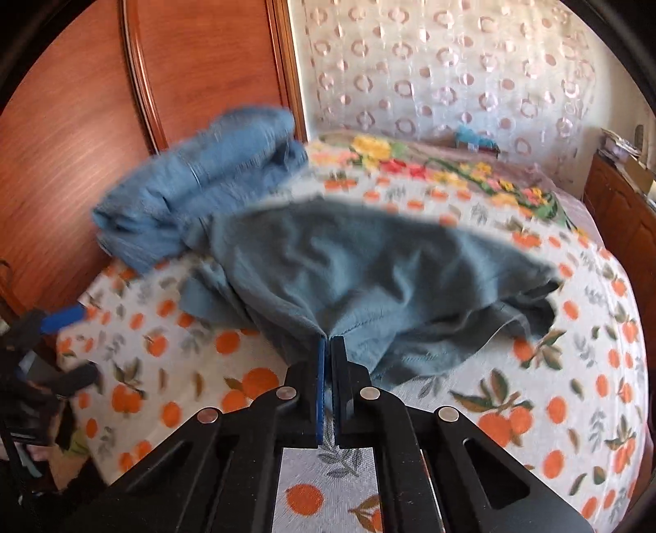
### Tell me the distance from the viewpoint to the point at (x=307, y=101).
183.5 cm.

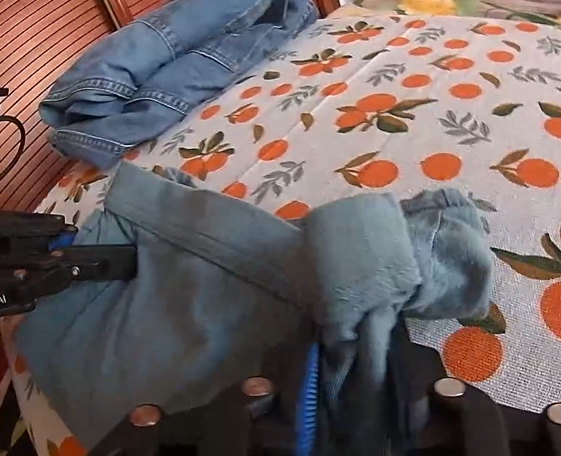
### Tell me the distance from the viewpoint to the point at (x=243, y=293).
15.4 cm.

